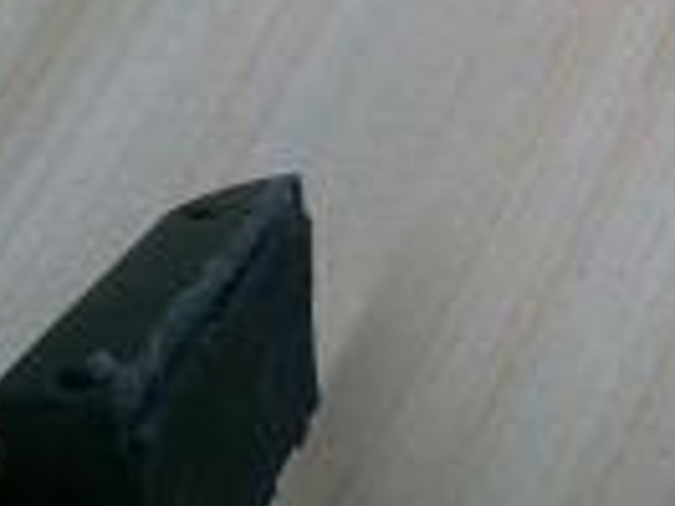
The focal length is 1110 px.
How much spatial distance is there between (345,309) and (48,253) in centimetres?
3.1

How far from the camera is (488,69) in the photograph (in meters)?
0.128

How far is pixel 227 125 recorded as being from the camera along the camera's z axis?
12.9 centimetres

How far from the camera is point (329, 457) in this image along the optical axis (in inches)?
4.57

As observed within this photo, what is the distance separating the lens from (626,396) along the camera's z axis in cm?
11.5

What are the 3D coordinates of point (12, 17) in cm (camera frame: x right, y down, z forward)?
(-3.5, -2.7, 13.5)

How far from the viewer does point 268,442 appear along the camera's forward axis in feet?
0.288

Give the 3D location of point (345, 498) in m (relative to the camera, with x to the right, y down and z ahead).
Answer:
(0.001, 0.024, 0.115)

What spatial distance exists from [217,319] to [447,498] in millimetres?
45

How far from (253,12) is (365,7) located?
1.3cm

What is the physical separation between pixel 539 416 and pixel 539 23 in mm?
47

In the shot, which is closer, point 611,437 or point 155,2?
point 611,437

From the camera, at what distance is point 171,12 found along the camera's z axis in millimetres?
134

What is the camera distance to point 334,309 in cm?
12.1

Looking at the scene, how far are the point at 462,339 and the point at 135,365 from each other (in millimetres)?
54

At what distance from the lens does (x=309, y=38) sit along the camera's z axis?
13.1cm

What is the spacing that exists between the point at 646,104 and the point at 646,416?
0.036 m

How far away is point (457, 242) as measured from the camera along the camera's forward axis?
0.122 meters

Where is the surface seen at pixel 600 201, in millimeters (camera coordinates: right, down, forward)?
(29, -6, 122)
